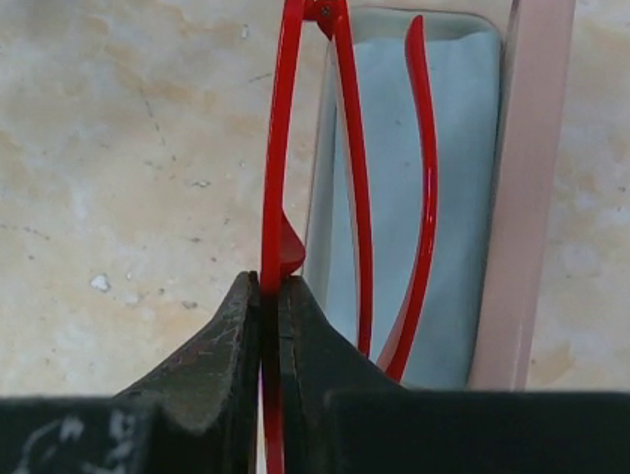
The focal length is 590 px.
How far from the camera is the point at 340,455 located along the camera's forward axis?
0.033m

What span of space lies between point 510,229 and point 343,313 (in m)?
0.106

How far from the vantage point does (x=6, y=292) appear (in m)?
0.272

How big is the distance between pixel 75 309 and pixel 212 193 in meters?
0.084

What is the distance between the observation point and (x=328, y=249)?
0.254 metres

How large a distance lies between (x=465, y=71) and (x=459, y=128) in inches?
0.90

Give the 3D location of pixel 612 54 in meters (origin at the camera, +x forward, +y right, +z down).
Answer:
(0.236, 0.120, -0.073)

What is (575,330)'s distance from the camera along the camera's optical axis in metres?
0.247

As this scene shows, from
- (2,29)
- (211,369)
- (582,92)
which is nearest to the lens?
(211,369)

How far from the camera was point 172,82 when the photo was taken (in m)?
0.255

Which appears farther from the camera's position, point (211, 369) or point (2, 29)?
point (2, 29)

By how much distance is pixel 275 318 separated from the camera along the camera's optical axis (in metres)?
0.114

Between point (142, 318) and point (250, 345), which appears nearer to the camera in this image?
point (250, 345)

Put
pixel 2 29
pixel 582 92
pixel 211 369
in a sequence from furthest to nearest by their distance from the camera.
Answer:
pixel 2 29 > pixel 582 92 > pixel 211 369

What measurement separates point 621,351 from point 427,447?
0.805 ft

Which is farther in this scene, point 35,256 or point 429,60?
point 35,256

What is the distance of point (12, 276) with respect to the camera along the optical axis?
0.888ft

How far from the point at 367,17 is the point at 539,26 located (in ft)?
0.321

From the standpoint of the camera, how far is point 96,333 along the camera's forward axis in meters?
0.269

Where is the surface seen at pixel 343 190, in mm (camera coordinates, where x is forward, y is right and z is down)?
(251, 12, -20)

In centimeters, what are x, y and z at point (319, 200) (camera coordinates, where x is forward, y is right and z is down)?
(25.3, 0.2, -1.6)

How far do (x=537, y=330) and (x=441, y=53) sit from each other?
0.120 m

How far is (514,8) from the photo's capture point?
0.560 ft
